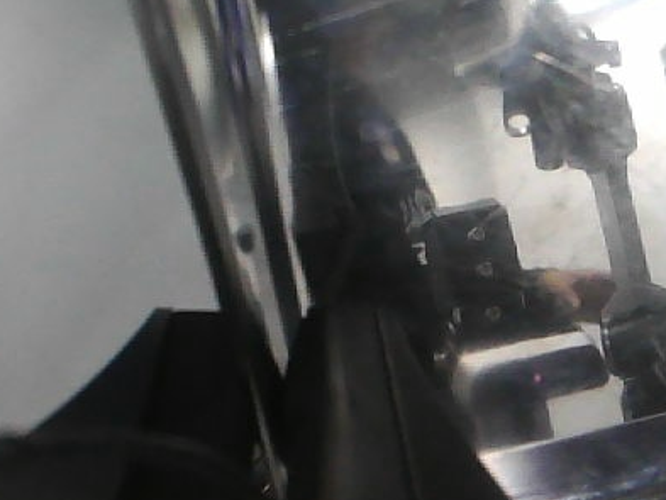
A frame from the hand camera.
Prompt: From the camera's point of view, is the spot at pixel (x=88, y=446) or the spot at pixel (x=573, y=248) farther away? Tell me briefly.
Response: The spot at pixel (x=573, y=248).

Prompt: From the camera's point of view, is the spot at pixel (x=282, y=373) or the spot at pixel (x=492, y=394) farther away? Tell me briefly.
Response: The spot at pixel (x=492, y=394).

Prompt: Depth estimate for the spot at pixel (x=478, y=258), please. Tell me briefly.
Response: Maybe 16.3cm.

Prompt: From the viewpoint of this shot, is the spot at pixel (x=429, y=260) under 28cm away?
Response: Yes

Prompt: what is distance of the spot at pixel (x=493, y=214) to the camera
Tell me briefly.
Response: Looks like 15.9cm.

